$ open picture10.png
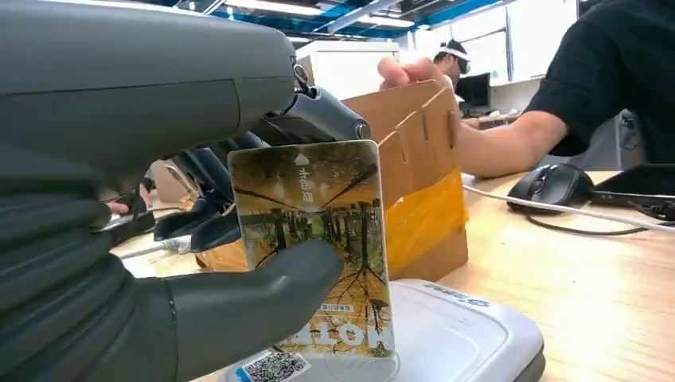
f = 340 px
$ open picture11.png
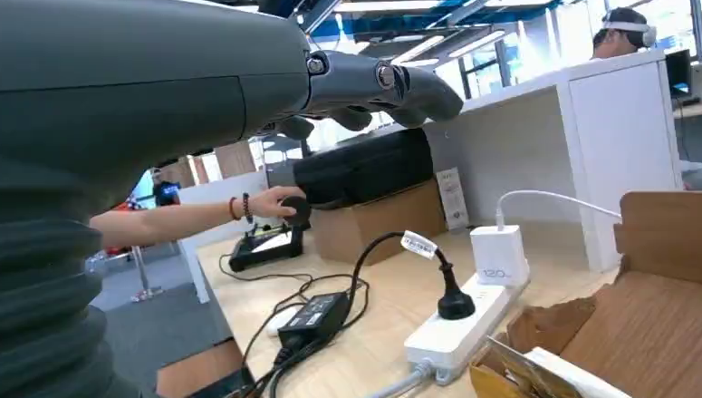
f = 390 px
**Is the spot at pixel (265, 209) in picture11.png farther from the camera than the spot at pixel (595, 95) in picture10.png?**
Yep.

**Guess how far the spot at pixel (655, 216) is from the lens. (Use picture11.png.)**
252 mm.

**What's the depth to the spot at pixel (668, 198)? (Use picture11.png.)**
243 mm.

